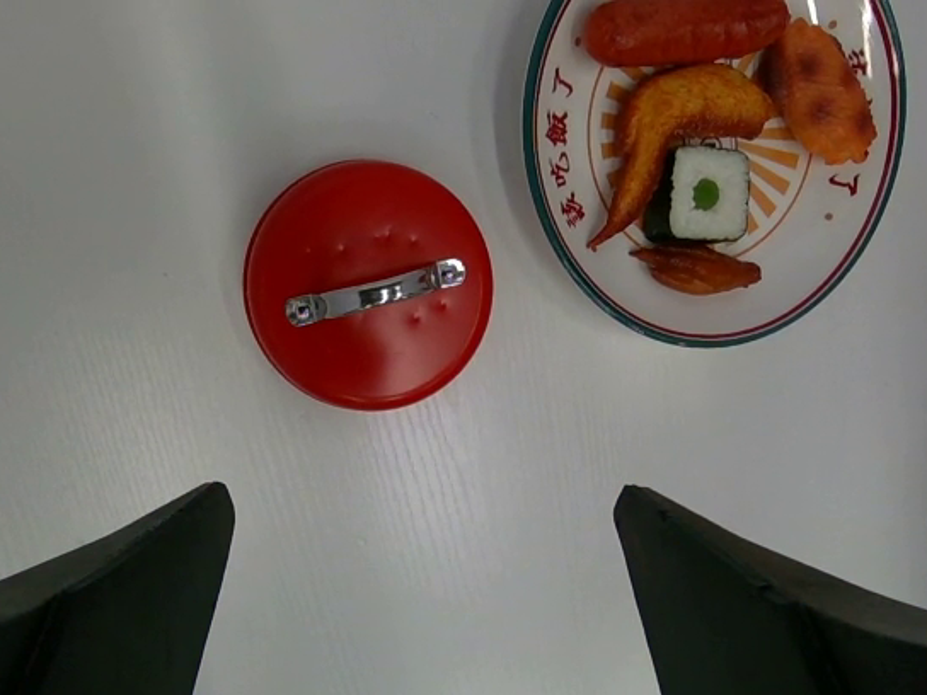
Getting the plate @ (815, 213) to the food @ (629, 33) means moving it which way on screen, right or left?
Left.
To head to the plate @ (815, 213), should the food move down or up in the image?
Down.
